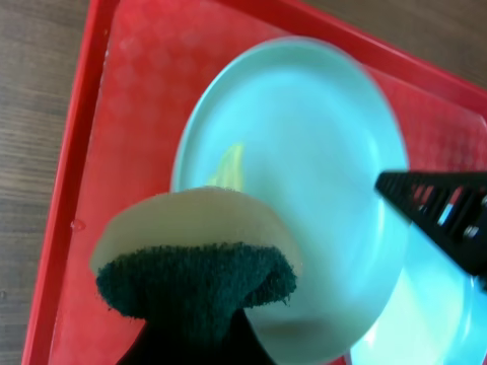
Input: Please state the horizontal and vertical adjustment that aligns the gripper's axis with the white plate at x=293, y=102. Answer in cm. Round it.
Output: Right by 6 cm; up by 2 cm.
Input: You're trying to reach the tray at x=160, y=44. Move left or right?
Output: Left.
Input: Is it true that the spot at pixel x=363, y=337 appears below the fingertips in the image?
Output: Yes.
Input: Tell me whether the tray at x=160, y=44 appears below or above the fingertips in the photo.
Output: Above.
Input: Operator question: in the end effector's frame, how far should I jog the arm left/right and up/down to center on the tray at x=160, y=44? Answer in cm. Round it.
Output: Left by 2 cm; up by 6 cm.
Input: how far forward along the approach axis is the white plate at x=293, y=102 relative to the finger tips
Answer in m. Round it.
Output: 0.16 m.
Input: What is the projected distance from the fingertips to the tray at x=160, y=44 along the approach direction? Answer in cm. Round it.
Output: 15 cm.
